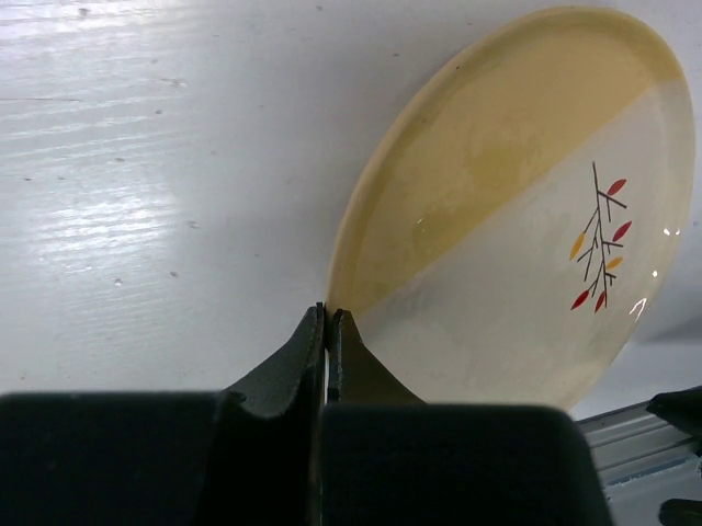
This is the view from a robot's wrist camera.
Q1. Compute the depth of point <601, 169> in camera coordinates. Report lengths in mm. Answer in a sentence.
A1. Point <601, 169> sits 197 millimetres from the camera.

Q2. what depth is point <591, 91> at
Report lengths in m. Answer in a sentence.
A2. The range from the camera to point <591, 91> is 0.176 metres.

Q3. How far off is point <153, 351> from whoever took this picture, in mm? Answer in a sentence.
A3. The z-distance from the camera to point <153, 351> is 198 millimetres.

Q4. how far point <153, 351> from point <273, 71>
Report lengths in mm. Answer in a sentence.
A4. The vector from point <153, 351> to point <273, 71> has a length of 134 millimetres.

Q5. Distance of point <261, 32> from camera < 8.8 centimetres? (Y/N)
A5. N

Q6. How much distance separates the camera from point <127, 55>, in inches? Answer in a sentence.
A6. The range from the camera to point <127, 55> is 5.9 inches.

